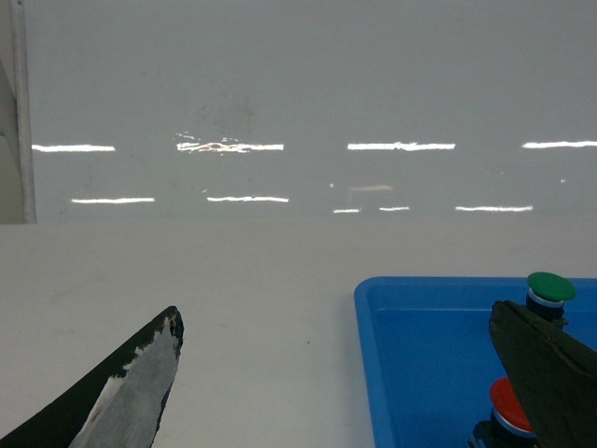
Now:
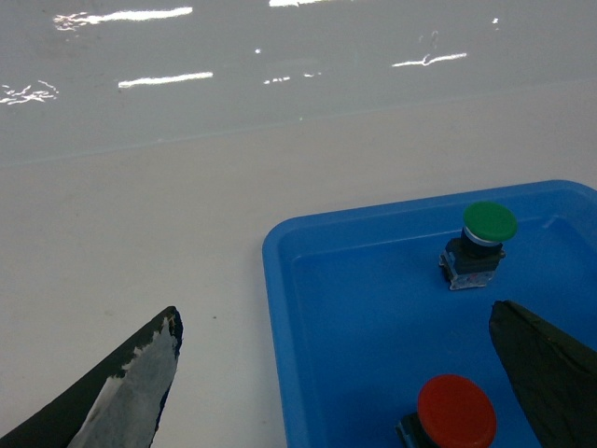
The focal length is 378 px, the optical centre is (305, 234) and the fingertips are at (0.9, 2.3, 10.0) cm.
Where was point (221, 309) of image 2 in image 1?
[314, 337]
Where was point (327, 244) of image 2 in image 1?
[407, 302]
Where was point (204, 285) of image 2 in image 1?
[301, 319]
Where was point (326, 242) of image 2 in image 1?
[405, 300]
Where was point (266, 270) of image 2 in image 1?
[357, 310]
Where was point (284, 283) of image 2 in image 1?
[372, 320]
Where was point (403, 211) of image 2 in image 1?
[473, 283]
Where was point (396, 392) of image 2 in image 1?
[465, 420]
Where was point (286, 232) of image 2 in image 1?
[374, 286]
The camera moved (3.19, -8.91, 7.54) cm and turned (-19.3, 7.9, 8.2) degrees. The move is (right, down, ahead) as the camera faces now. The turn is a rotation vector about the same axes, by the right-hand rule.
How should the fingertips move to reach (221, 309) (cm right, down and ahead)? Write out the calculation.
Match in image 1: (314, 337)
Lens distortion: small
With the camera's turn undone = (314, 337) rotated by (19.3, -7.9, -8.2) degrees = (267, 209)
Disparity in y = 209 - 309 = -100 px
Pixels from centre = 209 - 234 = -25 px
Depth = (focal length * move down - pixels from centre * move ahead) / disparity = (378 * (-8.91) - (-25) * 7.54) / (-100) = (-3367.98 - (-188.5)) / (-100) = -3179.48 / (-100) = 31.8 cm
Right of the camera = (x - centre x) * depth / focal length = (221 - 305) * 31.8 / 378 = -7.1 cm
Down from the camera = (y - centre y) * depth / focal length = (309 - 234) * 31.8 / 378 = 6.3 cm
From the fingertips = (right, down, depth) - fingertips = (-7.1, 6.3, 31.8) - (0.9, 2.3, 10.0) = (-8.0, 4.0, 21.8) cm
Between the fingers? no
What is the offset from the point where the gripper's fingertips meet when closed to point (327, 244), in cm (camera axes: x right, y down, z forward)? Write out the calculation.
Match in image 1: (407, 302)
Lens distortion: small
With the camera's turn undone = (407, 302) rotated by (19.3, -7.9, -8.2) degrees = (352, 162)
Disparity in y = 162 - 244 = -82 px
Pixels from centre = 162 - 234 = -72 px
Depth = (focal length * move down - pixels from centre * move ahead) / disparity = (378 * (-8.91) - (-72) * 7.54) / (-82) = (-3367.98 - (-542.88)) / (-82) = -2825.1 / (-82) = 34.5 cm
Right of the camera = (x - centre x) * depth / focal length = (327 - 305) * 34.5 / 378 = 2.0 cm
Down from the camera = (y - centre y) * depth / focal length = (244 - 234) * 34.5 / 378 = 0.9 cm
From the fingertips = (right, down, depth) - fingertips = (2.0, 0.9, 34.5) - (0.9, 2.3, 10.0) = (1.1, -1.4, 24.5) cm
Between the fingers? no
